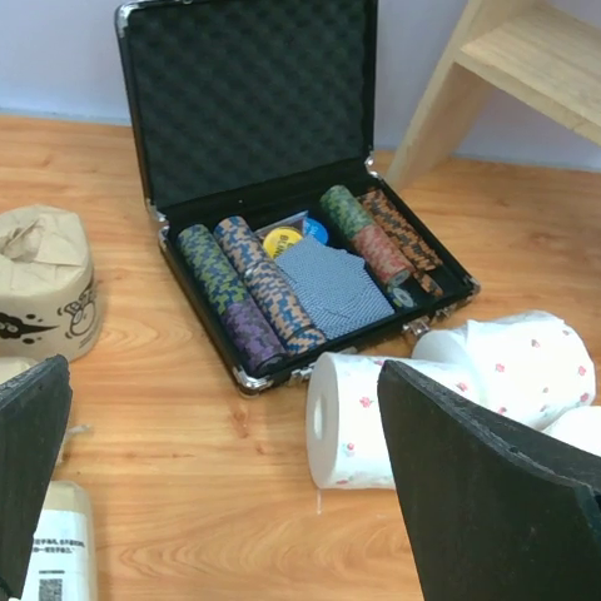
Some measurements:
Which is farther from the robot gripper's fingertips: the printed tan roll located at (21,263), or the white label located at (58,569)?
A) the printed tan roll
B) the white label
A) the printed tan roll
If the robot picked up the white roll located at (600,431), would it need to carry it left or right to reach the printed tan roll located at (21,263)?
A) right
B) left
B) left
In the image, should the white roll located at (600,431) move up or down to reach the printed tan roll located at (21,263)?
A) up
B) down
A) up
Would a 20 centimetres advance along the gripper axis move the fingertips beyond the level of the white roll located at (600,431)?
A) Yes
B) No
A) Yes
